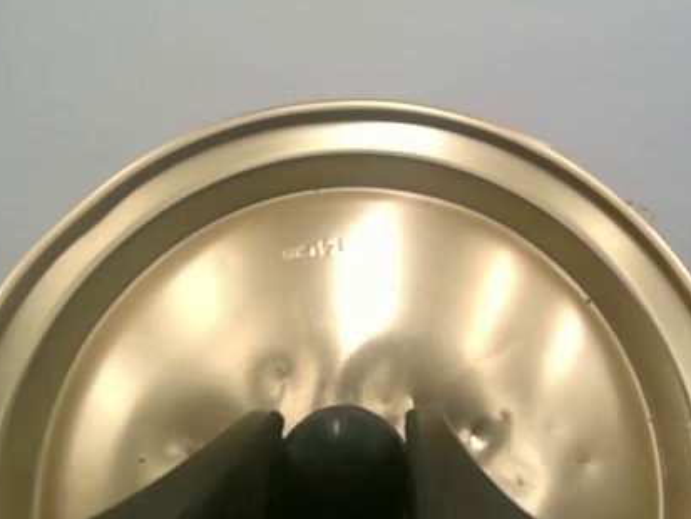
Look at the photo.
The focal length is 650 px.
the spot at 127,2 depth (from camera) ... 374 millimetres.
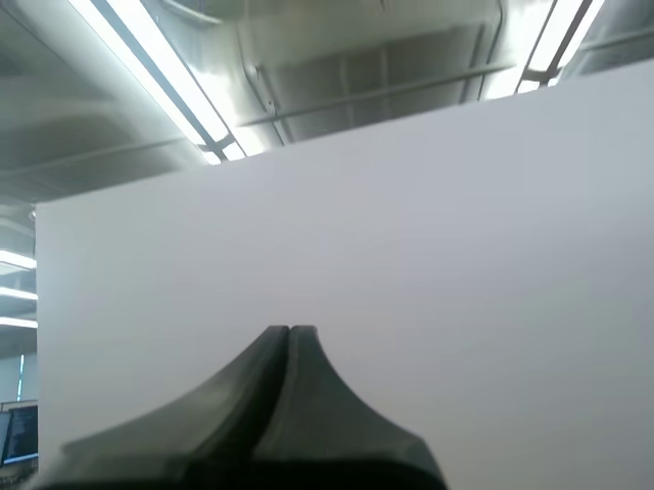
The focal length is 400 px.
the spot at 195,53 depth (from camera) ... 1736 millimetres.
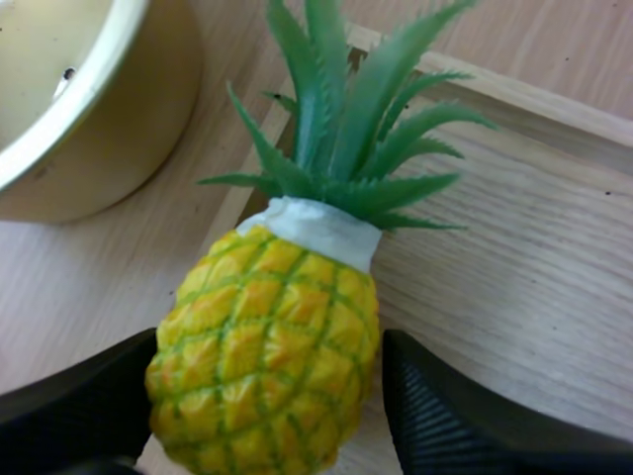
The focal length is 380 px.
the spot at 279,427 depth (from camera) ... 78 millimetres.
